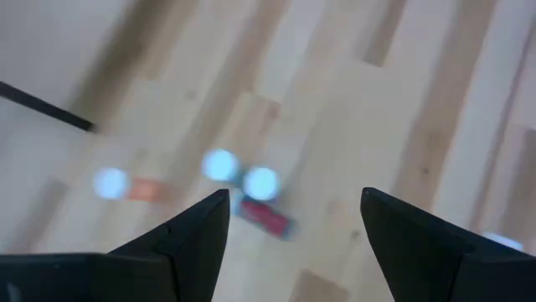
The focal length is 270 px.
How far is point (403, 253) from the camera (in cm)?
7.8
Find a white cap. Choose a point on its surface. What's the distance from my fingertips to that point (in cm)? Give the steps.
Where the fingertips would meet: at (295, 201), depth ≈ 11.0 cm
White cap: at (261, 179), depth ≈ 21.7 cm
Ahead = object depth - fingertip depth = 21.7 - 11.0 = 10.7 cm
Right of the fingertips ≈ -1.7 cm
Down from the fingertips ≈ 0.2 cm
Total distance = √(ahead² + right² + down²) = √(10.7² + (-1.7)² + 0.2²) = 10.8 cm
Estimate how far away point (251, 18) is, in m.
0.329
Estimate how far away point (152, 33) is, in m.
0.339
